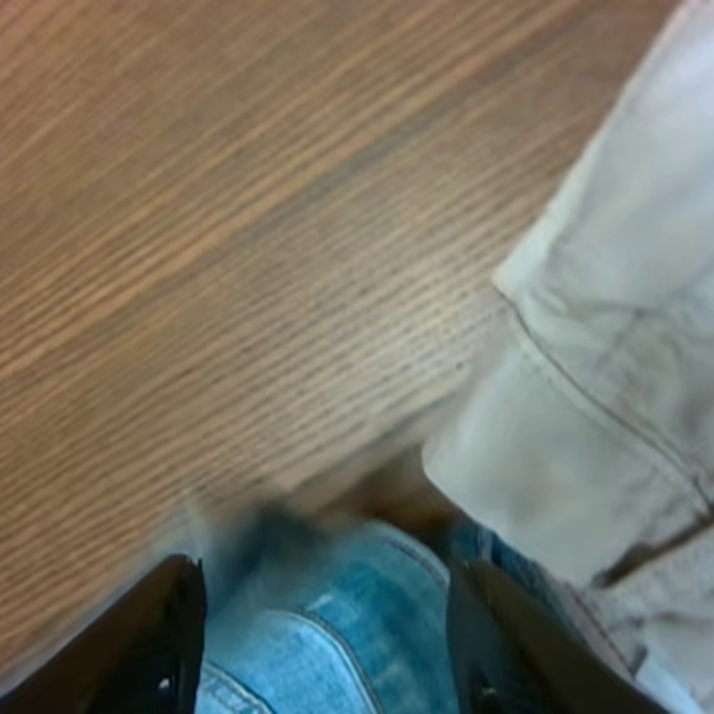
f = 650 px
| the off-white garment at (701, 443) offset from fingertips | 3.0 inches to the right, 0.1 inches up and 1.5 inches forward |
